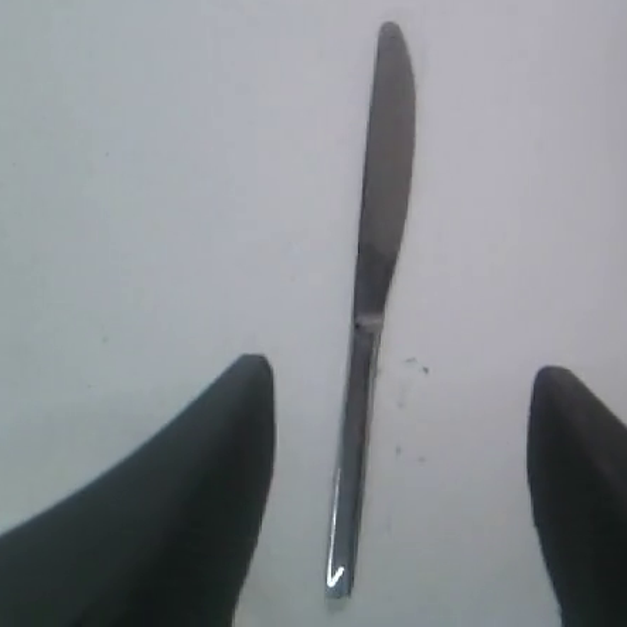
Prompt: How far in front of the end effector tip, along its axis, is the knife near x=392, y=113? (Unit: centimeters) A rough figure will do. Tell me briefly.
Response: 14 centimeters forward.

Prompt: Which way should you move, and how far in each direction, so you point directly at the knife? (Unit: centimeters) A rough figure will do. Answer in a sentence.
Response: 1 centimeter to the left and 3 centimeters up should do it.

